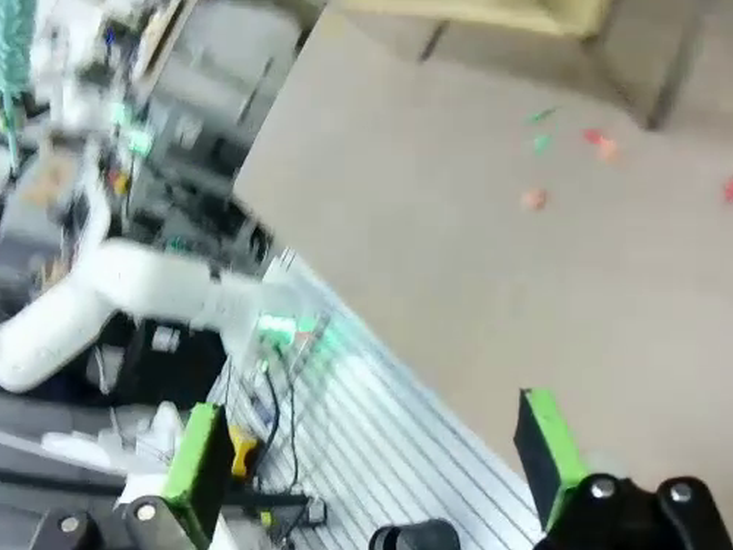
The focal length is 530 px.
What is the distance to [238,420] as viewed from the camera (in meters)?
1.130

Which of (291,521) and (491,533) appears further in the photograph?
(291,521)

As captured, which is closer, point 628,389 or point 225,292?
point 628,389

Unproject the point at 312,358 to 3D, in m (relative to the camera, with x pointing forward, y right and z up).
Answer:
(1.003, -0.102, -0.161)

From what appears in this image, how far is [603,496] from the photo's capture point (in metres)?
0.095

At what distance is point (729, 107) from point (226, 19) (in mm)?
3953

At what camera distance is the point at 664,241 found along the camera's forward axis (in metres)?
0.442

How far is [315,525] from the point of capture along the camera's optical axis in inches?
33.97

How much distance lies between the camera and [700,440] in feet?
1.224

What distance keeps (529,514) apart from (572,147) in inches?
17.77

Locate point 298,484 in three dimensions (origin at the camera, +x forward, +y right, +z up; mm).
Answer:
(932, -125, -395)

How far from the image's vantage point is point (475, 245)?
0.610m

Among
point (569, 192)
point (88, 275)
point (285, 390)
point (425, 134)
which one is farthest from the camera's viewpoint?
point (285, 390)

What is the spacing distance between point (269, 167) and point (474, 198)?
0.527 meters

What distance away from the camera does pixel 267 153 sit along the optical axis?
1.046 metres

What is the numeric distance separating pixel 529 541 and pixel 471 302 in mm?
323

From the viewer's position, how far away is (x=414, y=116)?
0.741 m

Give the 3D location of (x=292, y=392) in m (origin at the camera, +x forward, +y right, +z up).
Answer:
(1.018, -0.145, -0.233)

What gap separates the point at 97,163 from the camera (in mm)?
2635

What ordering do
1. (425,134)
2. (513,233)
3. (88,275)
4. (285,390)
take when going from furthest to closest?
1. (285,390)
2. (88,275)
3. (425,134)
4. (513,233)

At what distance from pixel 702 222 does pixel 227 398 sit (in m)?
1.041

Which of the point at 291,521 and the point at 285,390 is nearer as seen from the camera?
the point at 291,521

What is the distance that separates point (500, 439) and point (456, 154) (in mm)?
358
